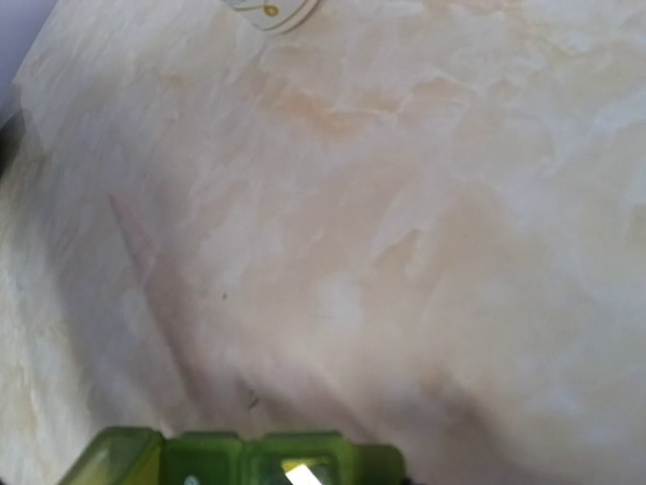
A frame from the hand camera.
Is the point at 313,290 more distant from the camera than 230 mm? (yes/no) No.
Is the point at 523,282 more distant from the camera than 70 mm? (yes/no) Yes.
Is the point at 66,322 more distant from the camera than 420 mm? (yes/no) No.
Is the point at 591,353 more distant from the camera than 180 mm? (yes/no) No.
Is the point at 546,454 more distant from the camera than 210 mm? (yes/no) No.
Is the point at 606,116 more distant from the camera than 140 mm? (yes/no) No.
